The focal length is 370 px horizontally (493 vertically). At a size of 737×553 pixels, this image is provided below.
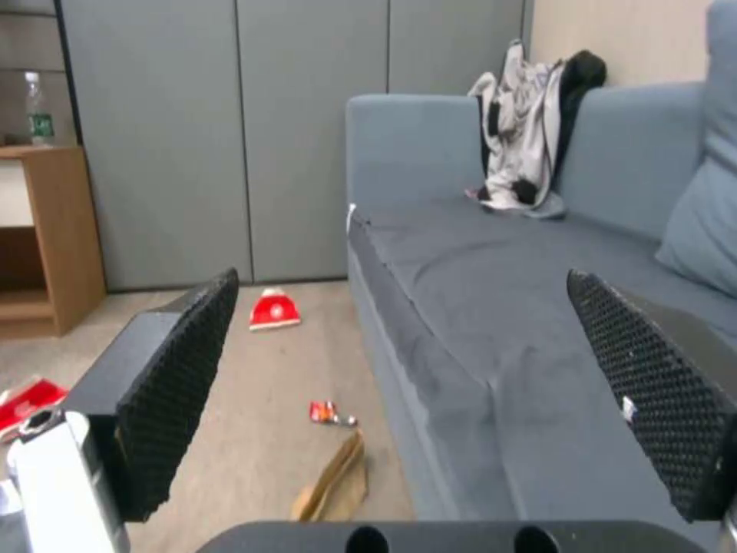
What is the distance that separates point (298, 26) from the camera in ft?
4.54

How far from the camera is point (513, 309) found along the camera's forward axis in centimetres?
48.7

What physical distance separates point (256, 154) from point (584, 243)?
1.17 m

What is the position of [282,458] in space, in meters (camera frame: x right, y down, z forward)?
(-0.167, 0.277, 0.752)

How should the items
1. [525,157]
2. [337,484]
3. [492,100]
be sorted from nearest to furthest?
1. [337,484]
2. [525,157]
3. [492,100]

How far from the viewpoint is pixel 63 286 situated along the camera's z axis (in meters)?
1.20

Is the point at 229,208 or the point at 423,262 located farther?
the point at 229,208

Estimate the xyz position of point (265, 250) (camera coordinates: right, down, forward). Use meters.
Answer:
(-0.421, -0.079, 1.570)

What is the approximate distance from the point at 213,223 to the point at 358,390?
892 mm

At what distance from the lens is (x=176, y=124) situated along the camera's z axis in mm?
1399

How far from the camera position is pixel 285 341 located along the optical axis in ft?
3.86

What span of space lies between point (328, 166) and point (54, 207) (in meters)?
0.91

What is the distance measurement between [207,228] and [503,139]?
117.0cm

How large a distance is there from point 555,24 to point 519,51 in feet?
0.44

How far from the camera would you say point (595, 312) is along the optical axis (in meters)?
0.11

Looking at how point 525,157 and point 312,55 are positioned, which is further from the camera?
point 312,55

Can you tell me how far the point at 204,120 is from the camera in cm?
141.3

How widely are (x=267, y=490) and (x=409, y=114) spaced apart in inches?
42.13

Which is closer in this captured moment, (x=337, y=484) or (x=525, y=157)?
(x=337, y=484)

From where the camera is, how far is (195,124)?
141.0 cm

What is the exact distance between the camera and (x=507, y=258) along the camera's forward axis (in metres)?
0.69

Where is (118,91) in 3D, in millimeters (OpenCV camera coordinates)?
(-884, -495, 1339)

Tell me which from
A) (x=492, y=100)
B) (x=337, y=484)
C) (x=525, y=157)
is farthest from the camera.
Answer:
(x=492, y=100)
